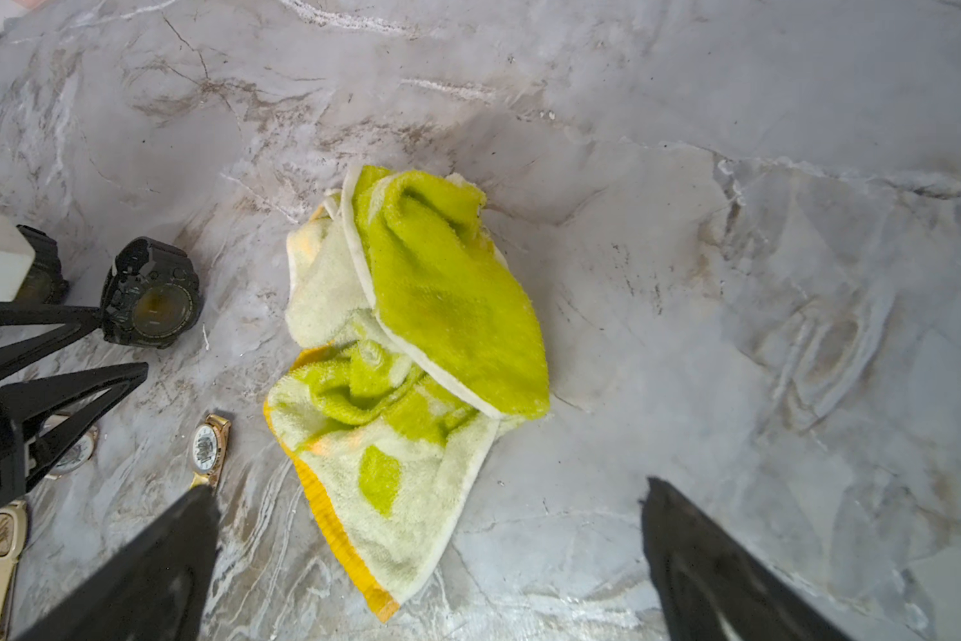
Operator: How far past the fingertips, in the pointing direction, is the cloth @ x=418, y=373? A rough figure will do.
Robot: 0.12 m
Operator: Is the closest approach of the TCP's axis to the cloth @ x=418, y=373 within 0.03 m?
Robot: no
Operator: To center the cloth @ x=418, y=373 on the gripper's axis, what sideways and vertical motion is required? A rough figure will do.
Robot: left 0.01 m, down 0.07 m
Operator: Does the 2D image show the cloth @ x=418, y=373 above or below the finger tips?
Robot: above
